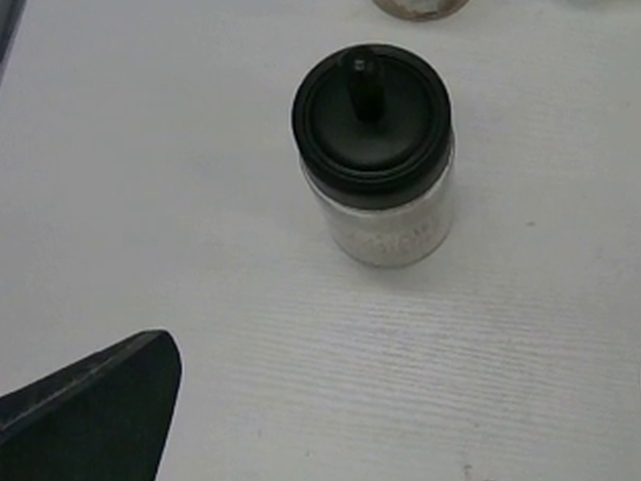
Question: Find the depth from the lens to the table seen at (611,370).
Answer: 14.2 in.

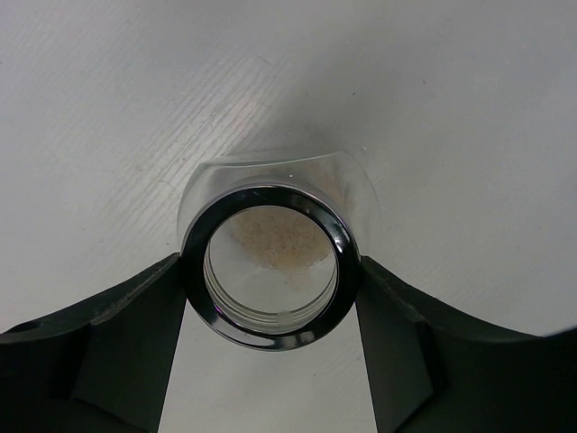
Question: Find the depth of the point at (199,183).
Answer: 8.9 in.

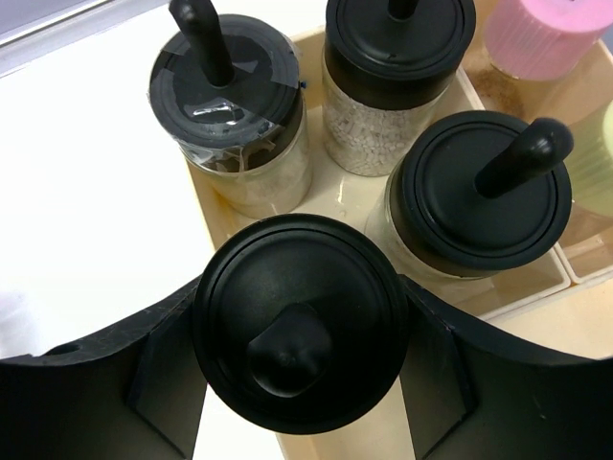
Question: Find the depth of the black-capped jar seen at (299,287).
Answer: 3.8 in.

